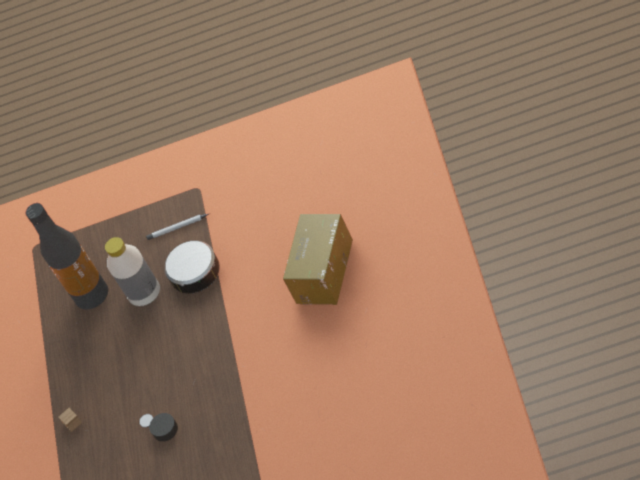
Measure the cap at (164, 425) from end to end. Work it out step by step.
Real size ≈ 3.9 cm
Opposite edges: (154, 437), (172, 418)
Size in the image = √((172 − 154)² + (437 − 418)²) = 26 px
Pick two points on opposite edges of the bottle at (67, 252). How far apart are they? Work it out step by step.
Real size ≈ 5.6 cm
Opposite edges: (49, 265), (79, 245)
Size in the image = √((79 − 49)² + (265 − 245)²) = 36 px
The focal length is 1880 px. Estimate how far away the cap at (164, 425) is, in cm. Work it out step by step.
Distance from the camera = focal length × real size ÷ size in the image = 1880 × 3.9 ÷ 26 = 282.0 cm
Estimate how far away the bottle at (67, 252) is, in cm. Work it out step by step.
Distance from the camera = focal length × real size ÷ size in the image = 1880 × 5.6 ÷ 36 = 292.4 cm
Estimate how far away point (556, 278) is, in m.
3.74
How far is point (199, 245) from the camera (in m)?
3.02
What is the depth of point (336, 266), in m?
2.90
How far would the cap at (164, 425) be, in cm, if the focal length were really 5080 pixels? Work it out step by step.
Distance from the camera = focal length × real size ÷ size in the image = 5080 × 3.9 ÷ 26 = 762.0 cm
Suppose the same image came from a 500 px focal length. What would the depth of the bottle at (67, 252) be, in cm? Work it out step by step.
Distance from the camera = focal length × real size ÷ size in the image = 500 × 5.6 ÷ 36 = 77.8 cm
